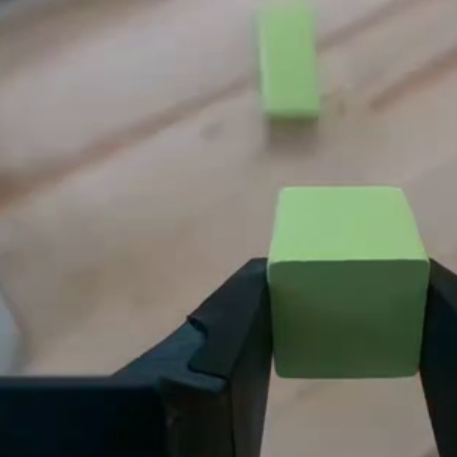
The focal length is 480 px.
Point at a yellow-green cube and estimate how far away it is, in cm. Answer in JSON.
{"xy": [347, 279], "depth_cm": 8.9}
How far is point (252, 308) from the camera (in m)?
0.08
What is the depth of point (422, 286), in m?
0.09
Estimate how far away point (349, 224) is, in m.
0.10
